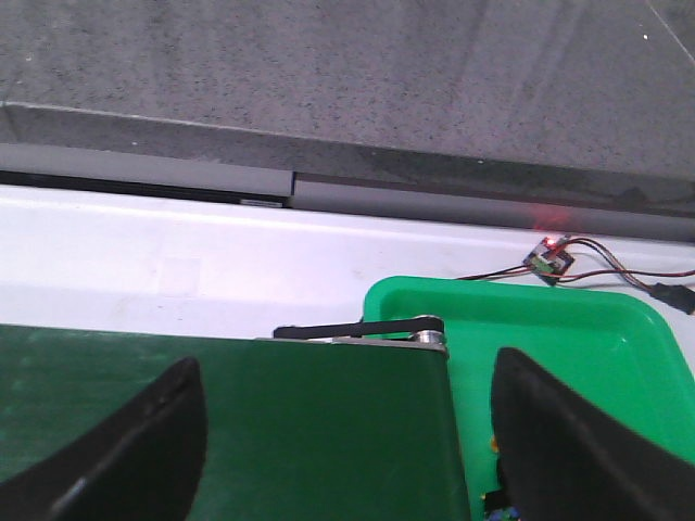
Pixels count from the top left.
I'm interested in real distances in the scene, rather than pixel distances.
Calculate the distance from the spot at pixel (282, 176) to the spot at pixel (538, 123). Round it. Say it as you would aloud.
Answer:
twenty-five centimetres
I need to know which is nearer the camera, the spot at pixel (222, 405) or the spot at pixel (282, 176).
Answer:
the spot at pixel (222, 405)
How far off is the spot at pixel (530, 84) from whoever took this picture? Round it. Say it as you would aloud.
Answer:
fifty-five centimetres
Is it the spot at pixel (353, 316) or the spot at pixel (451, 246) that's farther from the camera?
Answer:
the spot at pixel (451, 246)
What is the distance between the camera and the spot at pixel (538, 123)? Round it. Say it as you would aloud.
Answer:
fifty-one centimetres
